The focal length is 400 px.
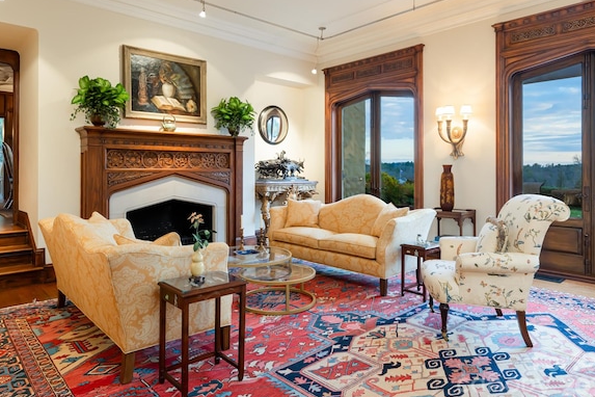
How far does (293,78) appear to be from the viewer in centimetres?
713

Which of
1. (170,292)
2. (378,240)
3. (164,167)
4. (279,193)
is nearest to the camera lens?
(170,292)

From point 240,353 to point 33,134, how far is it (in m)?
4.05

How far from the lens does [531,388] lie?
2.33 meters

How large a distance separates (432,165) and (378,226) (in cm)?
175

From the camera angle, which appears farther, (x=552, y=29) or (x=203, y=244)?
(x=552, y=29)

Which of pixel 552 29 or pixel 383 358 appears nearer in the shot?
pixel 383 358

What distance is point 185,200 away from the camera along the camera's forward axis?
5679 millimetres

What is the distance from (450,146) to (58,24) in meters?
5.18

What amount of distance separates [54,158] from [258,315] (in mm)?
3152

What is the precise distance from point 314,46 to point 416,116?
2.41 meters

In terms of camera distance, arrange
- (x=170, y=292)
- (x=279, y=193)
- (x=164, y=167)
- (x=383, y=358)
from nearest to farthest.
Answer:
(x=170, y=292), (x=383, y=358), (x=164, y=167), (x=279, y=193)

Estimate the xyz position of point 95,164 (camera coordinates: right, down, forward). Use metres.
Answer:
(-2.40, -0.40, 4.83)

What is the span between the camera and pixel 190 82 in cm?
584

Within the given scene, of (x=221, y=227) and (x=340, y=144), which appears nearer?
(x=221, y=227)

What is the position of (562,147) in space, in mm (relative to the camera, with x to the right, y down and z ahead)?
(3195, -621, 4751)

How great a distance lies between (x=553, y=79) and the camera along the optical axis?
481cm

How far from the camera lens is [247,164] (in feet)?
21.4

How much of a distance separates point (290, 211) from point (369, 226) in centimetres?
119

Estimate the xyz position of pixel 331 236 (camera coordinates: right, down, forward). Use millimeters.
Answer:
(414, 454, 4827)

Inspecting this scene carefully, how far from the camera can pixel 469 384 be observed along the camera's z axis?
7.79 ft

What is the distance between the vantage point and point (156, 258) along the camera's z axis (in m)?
2.43

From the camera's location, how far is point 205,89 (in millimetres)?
5939
